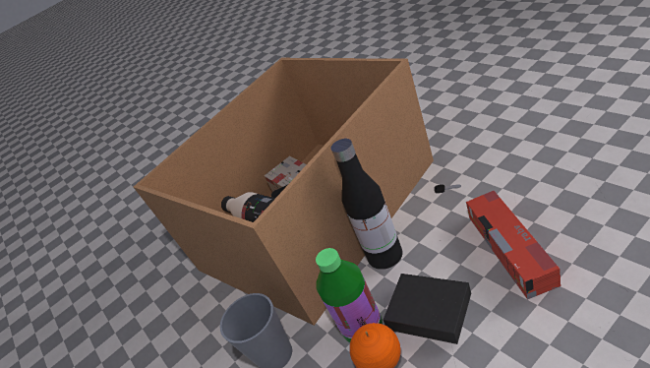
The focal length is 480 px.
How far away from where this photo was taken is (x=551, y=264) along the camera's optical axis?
24.89 inches

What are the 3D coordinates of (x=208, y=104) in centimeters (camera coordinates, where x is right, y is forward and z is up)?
(-35.8, 150.5, 24.4)

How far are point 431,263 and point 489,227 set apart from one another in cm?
10.4

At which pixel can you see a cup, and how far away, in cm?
(251,322), 71.2 cm

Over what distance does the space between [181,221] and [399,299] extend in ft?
1.188

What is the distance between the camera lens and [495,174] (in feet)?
2.788

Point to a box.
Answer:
(428,307)

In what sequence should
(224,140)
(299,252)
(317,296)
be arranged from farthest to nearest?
(224,140) > (317,296) > (299,252)

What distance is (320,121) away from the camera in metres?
1.052

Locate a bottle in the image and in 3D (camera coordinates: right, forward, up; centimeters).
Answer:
(367,209), at (6.1, 69.3, -3.6)

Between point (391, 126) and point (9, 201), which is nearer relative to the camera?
point (391, 126)

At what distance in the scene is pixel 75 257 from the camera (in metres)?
1.112

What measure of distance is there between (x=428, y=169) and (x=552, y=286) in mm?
341

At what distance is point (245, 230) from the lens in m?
0.629

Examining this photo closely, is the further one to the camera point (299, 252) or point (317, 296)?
point (317, 296)

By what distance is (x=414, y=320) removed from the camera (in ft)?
2.140

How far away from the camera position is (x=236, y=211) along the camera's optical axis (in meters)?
0.839

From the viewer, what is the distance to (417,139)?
2.871 ft

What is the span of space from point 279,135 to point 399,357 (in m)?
0.538

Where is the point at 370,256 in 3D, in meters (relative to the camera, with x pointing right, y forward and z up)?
(0.072, 0.763, -0.115)
